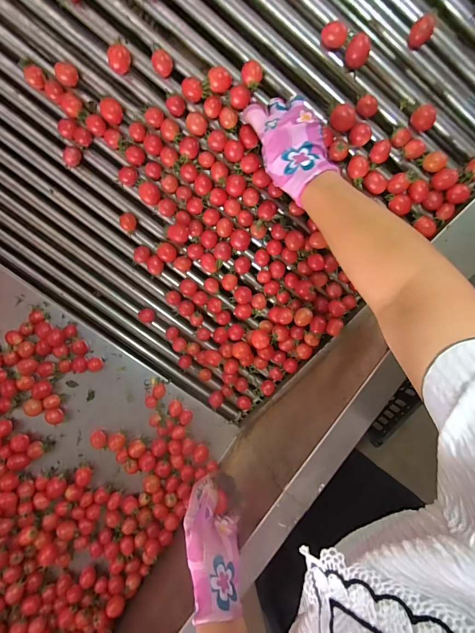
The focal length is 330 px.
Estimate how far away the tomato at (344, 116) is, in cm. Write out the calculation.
Endpoints: (343, 103), (343, 133)
Actual size: about 4.2 cm
Size in the image = 133 - 103 = 30 px
Depth = focal length * actual size / size in the image = 330 * 4.2 / 30 = 46.2 cm
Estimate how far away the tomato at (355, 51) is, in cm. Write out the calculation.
Endpoints: (362, 32), (352, 70)
Actual size: about 5.2 cm
Size in the image = sqrt((362 - 352)^2 + (70 - 32)^2) = 39 px
Depth = focal length * actual size / size in the image = 330 * 5.2 / 39 = 44.0 cm
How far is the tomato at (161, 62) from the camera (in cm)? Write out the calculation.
Endpoints: (162, 49), (162, 78)
Actual size: about 4.1 cm
Size in the image = 78 - 49 = 29 px
Depth = focal length * actual size / size in the image = 330 * 4.1 / 29 = 46.7 cm
